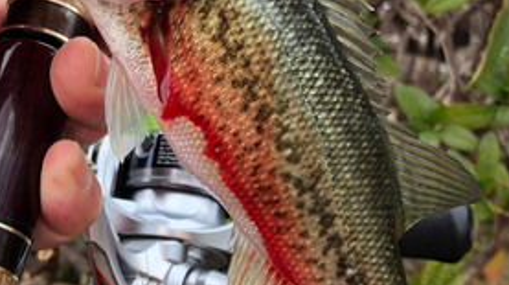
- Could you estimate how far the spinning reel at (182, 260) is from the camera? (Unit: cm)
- Around 27.5 centimetres
